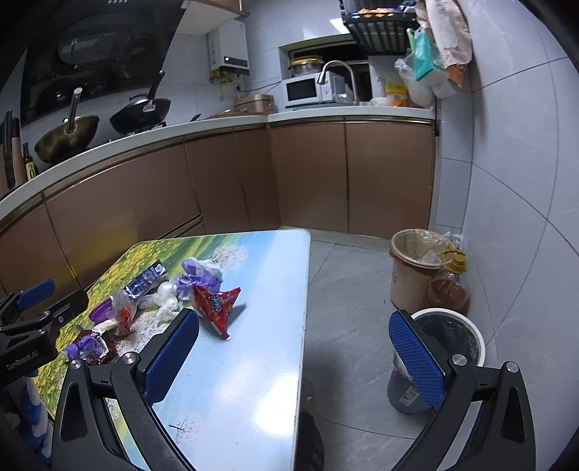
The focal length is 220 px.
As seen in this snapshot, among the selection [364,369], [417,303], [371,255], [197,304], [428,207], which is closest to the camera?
[197,304]

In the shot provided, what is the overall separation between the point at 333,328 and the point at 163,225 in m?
0.758

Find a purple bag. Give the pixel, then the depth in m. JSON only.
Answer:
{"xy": [199, 277], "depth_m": 0.368}

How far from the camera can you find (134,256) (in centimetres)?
54.9

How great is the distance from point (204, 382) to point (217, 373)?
2.1 cm

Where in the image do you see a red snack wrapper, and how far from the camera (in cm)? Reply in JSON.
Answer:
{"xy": [217, 303], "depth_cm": 29.5}

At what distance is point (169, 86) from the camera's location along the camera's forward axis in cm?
101.8

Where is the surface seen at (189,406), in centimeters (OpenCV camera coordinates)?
(-12.4, 18.9, 19.4)

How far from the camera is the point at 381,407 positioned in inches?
20.36

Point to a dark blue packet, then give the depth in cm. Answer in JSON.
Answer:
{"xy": [145, 281], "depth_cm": 35.0}

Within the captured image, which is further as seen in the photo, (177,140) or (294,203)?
(294,203)

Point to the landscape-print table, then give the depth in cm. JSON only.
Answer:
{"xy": [253, 362], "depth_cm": 25.3}

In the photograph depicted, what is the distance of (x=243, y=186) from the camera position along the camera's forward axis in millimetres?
1092

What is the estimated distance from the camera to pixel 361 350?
2.377 feet

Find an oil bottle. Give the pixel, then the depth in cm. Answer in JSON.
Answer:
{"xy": [451, 286], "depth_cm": 61.0}

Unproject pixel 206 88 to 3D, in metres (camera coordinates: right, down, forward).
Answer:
(-0.659, -1.200, 1.279)

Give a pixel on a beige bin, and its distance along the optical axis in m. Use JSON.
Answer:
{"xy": [416, 268], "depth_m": 0.696}

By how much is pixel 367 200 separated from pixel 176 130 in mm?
975

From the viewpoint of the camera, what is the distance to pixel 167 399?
0.199 m

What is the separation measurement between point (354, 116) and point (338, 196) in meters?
0.449

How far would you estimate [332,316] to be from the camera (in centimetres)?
88.9

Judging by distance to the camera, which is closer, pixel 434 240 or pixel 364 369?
pixel 364 369

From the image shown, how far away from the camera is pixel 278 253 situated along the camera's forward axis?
47.2cm
